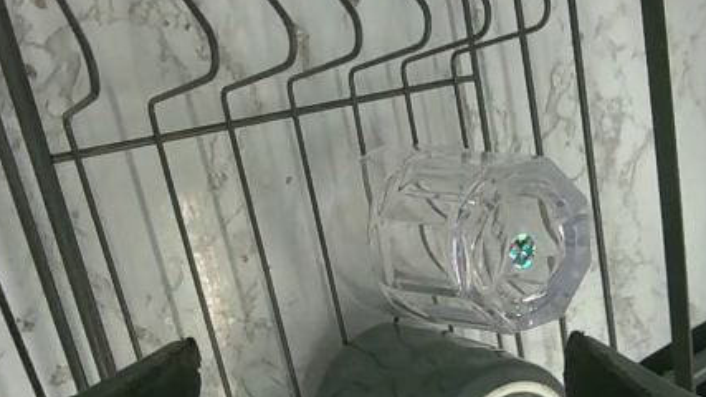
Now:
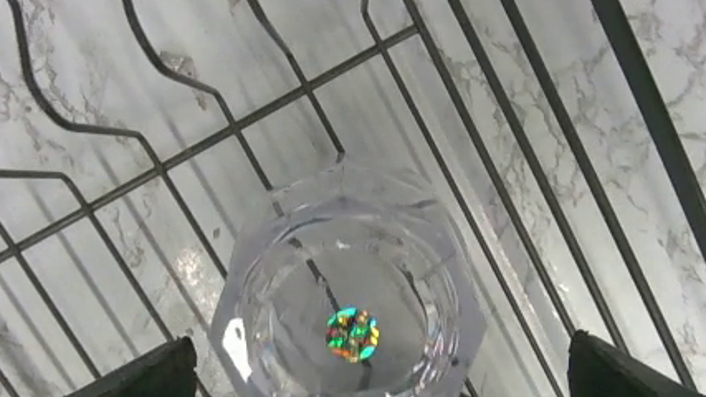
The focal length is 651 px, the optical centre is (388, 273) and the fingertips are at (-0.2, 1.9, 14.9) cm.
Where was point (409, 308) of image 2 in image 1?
[551, 237]
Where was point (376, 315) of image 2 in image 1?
[535, 239]
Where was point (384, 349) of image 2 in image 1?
[535, 262]
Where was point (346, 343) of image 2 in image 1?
[519, 254]
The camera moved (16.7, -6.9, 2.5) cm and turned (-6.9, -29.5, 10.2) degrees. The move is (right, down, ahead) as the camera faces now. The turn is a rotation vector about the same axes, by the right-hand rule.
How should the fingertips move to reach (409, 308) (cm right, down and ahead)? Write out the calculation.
Same point in image 1: (551, 237)
Lens distortion: small
Corrected for the turn = (551, 237) rotated by (6.9, 29.5, -10.2) degrees = (991, 54)
Shift in x = 991 - 409 = 582 px
Pixels from centre = 991 - 388 = 603 px
Depth = (focal length * move right - pixels from centre * move ahead) / shift = (651 * 16.7 - 603 * 2.5) / 582 = (10871.7 - 1507.5) / 582 = 9364.2 / 582 = 16.1 cm
Right of the camera = (x - centre x) * depth / focal length = (409 - 388) * 16.1 / 651 = 0.5 cm
Down from the camera = (y - centre y) * depth / focal length = (308 - 273) * 16.1 / 651 = 0.9 cm
Offset = (right, down, depth) - fingertips = (0.5, 0.9, 16.1) - (-0.2, 1.9, 14.9) = (0.7, -1.0, 1.2) cm
If I closed now, would that point be between the fingertips? no
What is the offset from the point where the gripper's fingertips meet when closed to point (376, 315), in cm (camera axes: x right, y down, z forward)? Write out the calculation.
Same point in image 1: (535, 239)
Lens distortion: small
Corrected for the turn = (535, 239) rotated by (6.9, 29.5, -10.2) degrees = (964, 63)
Shift in x = 964 - 376 = 588 px
Pixels from centre = 964 - 388 = 576 px
Depth = (focal length * move right - pixels from centre * move ahead) / shift = (651 * 16.7 - 576 * 2.5) / 588 = (10871.7 - 1440) / 588 = 9431.7 / 588 = 16.0 cm
Right of the camera = (x - centre x) * depth / focal length = (376 - 388) * 16.0 / 651 = -0.3 cm
Down from the camera = (y - centre y) * depth / focal length = (315 - 273) * 16.0 / 651 = 1.0 cm
Offset = (right, down, depth) - fingertips = (-0.3, 1.0, 16.0) - (-0.2, 1.9, 14.9) = (-0.1, -0.9, 1.1) cm
If I closed now, would that point be between the fingertips? maybe
